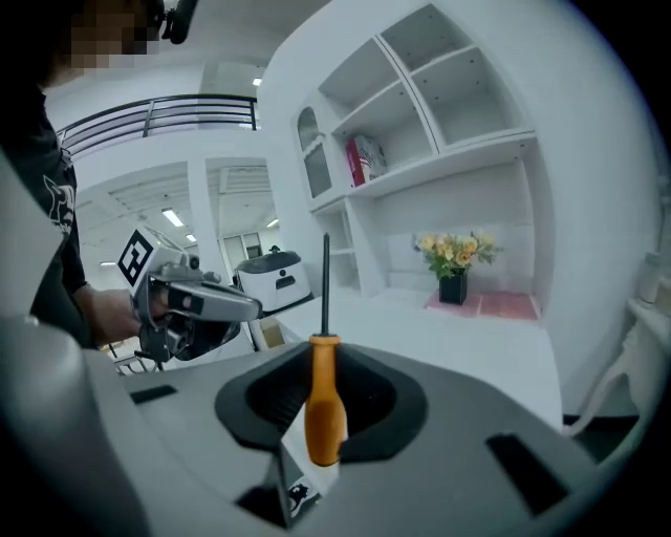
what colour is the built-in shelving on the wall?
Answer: The shelving is white.
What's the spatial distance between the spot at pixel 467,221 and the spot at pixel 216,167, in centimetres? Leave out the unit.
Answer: 249.9
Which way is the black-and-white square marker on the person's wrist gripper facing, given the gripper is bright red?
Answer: The gripper isn't bright red, it's grey and black, and its marker faces roughly toward the camera.
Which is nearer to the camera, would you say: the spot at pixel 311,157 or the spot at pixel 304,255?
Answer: spot at pixel 311,157
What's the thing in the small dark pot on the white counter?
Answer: It's a bunch of yellow and peach flowers with green leaves.
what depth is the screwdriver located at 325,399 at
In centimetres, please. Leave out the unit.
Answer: 9.7
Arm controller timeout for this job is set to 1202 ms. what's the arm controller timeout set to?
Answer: The arm controller timeout is 1202 ms.
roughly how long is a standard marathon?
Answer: About 42.2 km
